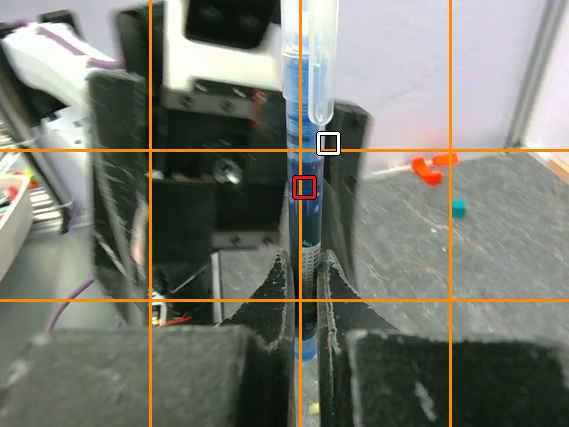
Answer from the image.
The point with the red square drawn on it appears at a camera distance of 107 mm.
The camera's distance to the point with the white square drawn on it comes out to 201 mm.
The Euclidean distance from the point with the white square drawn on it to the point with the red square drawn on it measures 100 mm.
